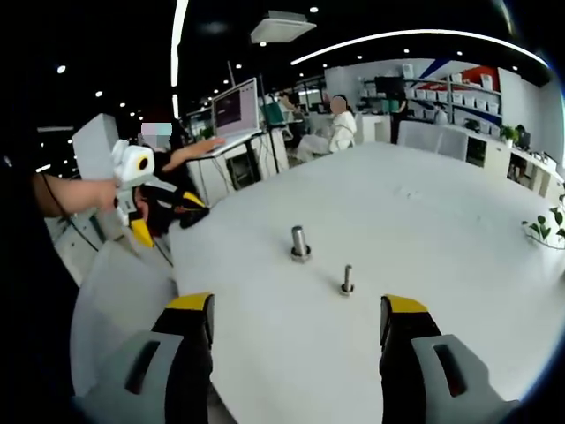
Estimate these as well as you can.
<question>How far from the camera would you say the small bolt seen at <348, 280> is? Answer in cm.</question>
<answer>It's 23.2 cm away.</answer>
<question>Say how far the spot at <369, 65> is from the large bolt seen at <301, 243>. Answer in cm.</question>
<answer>Approximately 482.5 cm.</answer>
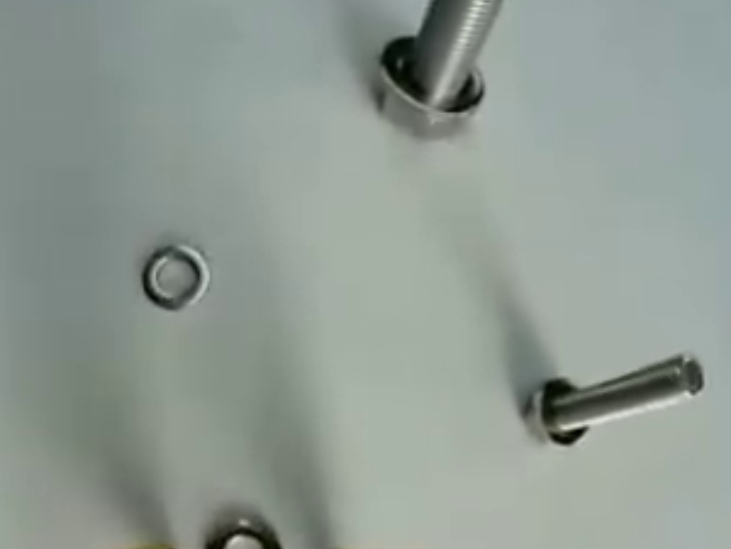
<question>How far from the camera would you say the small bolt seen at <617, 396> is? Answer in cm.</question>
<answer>It's 11.2 cm away.</answer>
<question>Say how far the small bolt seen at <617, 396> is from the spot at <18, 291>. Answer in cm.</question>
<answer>Approximately 16.2 cm.</answer>
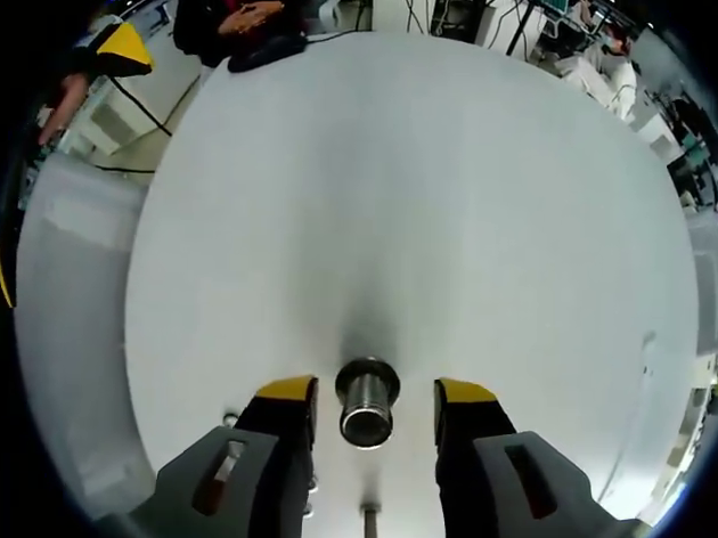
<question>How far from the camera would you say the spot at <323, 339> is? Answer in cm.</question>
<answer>It's 13.8 cm away.</answer>
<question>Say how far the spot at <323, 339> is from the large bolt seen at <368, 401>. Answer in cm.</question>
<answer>Approximately 6.8 cm.</answer>
